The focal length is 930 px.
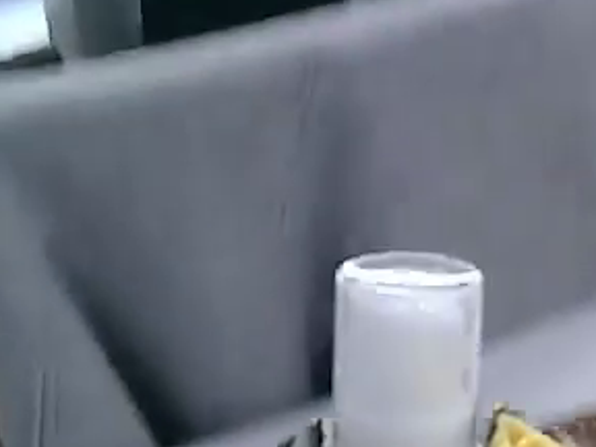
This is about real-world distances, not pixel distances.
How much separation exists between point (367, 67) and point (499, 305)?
18.1 cm

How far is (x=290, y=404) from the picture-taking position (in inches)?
24.00

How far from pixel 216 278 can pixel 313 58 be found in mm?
156

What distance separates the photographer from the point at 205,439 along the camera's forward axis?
60.9 cm

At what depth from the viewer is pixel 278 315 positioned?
60.0cm

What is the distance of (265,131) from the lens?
1.692 ft

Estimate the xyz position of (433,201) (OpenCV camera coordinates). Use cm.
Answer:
(8.0, -1.3, 54.7)

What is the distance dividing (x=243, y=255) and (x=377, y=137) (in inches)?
4.38

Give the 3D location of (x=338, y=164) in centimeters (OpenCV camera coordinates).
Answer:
(2.3, -3.3, 53.0)

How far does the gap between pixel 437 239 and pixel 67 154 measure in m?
0.214

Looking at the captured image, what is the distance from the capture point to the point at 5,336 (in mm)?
581

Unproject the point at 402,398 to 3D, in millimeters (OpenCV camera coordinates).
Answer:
(13, 22, 115)

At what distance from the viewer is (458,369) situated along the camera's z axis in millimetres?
116

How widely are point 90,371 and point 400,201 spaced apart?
0.728 ft

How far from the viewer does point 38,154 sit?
1.681 feet

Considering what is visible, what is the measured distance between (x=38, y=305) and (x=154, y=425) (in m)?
0.111

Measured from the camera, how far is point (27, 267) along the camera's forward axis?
21.51 inches

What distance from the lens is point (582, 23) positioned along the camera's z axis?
513 millimetres
